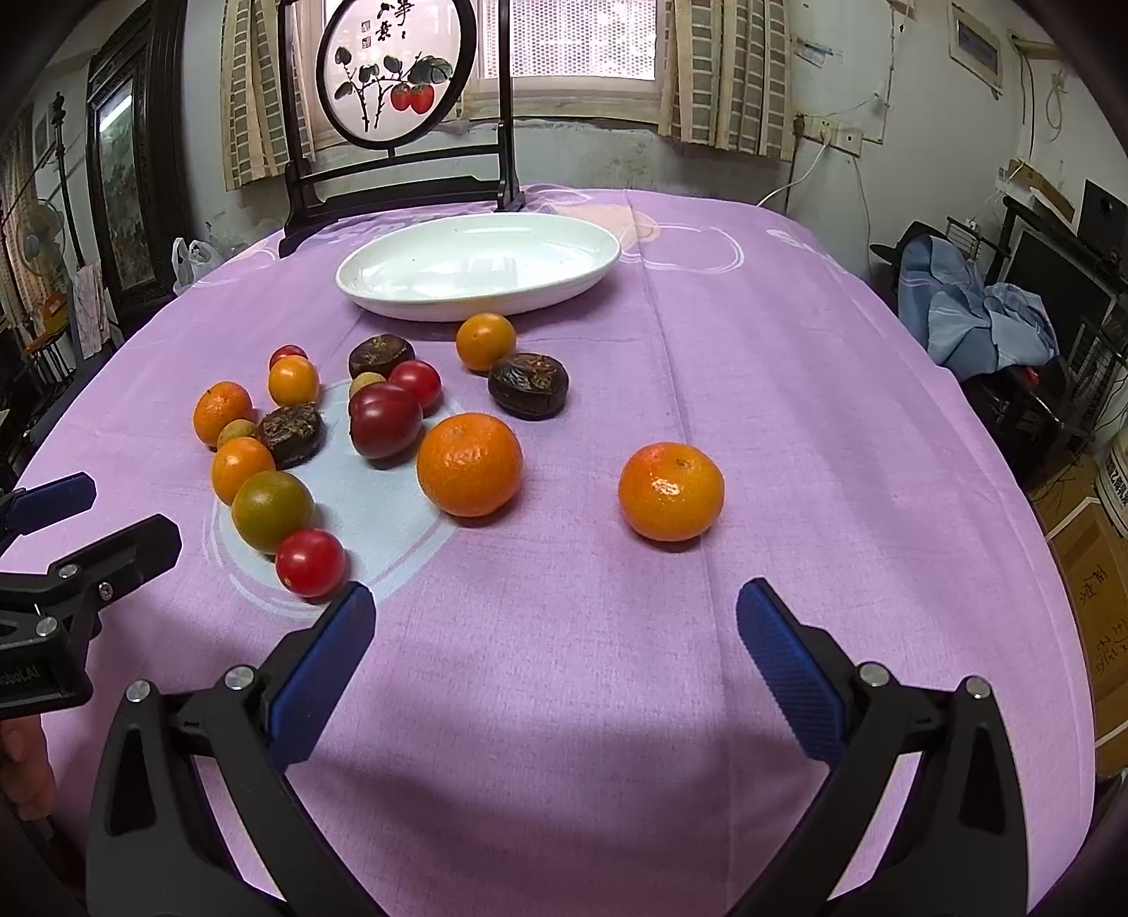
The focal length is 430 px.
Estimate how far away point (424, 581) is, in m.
0.164
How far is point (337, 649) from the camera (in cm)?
8.2
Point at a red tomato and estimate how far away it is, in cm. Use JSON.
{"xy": [311, 561], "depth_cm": 14.4}
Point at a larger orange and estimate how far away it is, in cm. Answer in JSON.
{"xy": [467, 466], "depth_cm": 16.7}
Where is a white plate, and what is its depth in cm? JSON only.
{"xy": [448, 269], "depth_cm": 38.3}
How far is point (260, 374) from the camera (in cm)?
27.1
